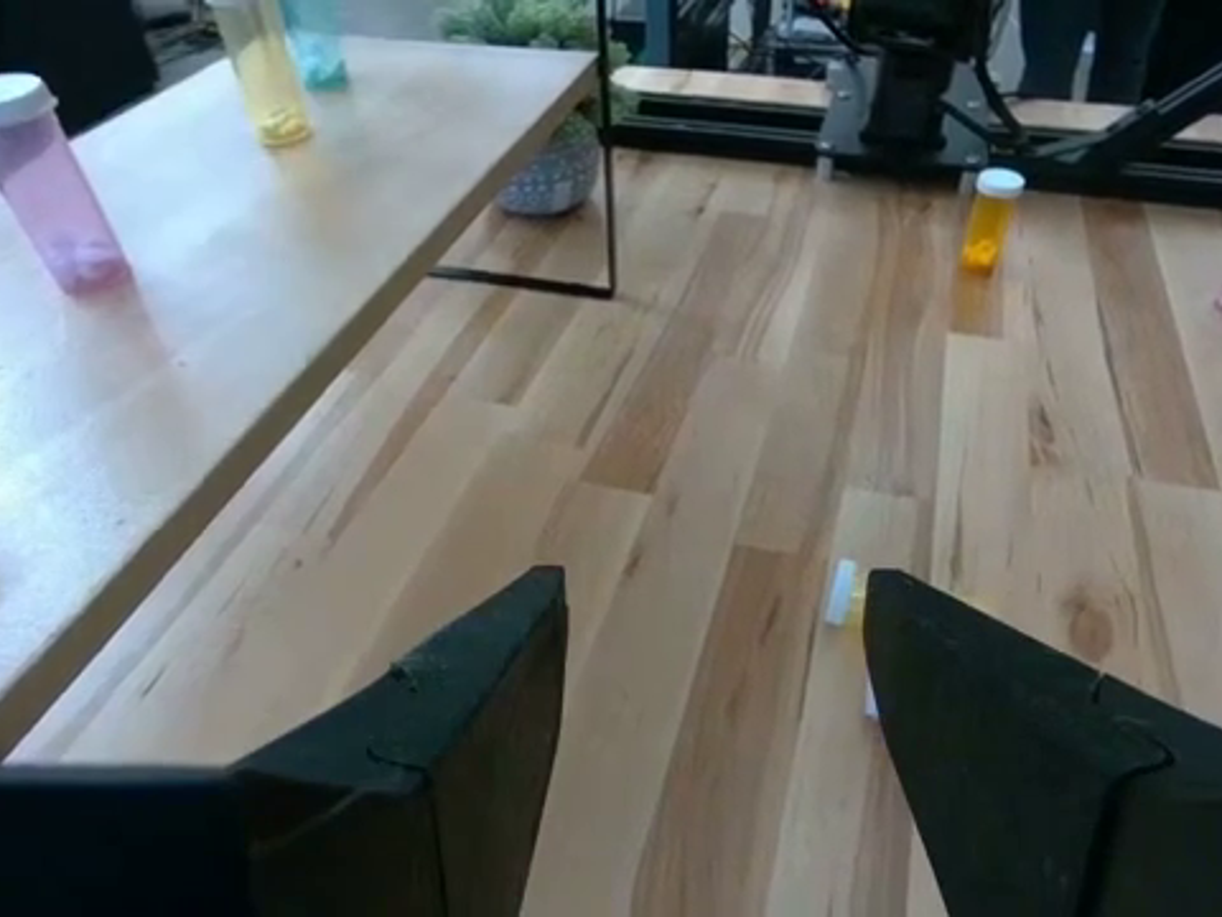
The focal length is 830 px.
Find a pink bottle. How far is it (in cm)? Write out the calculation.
Pixel: (34, 177)
Opposite edges: (5, 203), (75, 157)
Size in the image = √((75 − 5)² + (203 − 157)²) = 84 px
Physical size ≈ 2.5 cm
Distance = focal length × physical size ÷ size in the image = 830 × 2.5 ÷ 84 = 24.7 cm
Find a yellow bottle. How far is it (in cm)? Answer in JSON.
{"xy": [255, 62], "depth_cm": 32.3}
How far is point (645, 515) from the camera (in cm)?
39.3
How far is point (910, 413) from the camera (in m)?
0.441
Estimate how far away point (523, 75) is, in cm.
40.6
